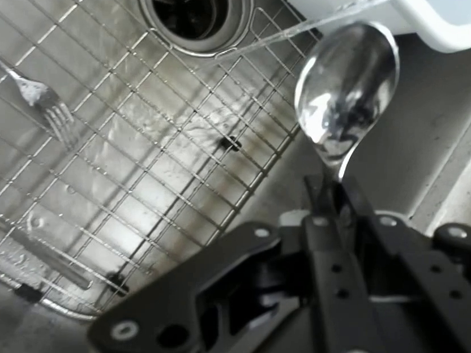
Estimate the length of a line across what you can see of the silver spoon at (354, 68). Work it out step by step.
True span ≈ 5.1 cm
Edge pixels: (309, 138), (383, 26)
Apparent span = √((383 − 309)² + (138 − 26)²) = 134 px
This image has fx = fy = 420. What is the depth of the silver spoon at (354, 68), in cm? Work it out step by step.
Depth = focal length × true span ÷ apparent span = 420 × 5.1 ÷ 134 = 16.0 cm
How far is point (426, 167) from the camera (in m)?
0.323
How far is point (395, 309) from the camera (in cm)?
9.4
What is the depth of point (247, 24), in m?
0.455
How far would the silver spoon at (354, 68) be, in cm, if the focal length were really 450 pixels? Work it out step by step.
Depth = focal length × true span ÷ apparent span = 450 × 5.1 ÷ 134 = 17.1 cm
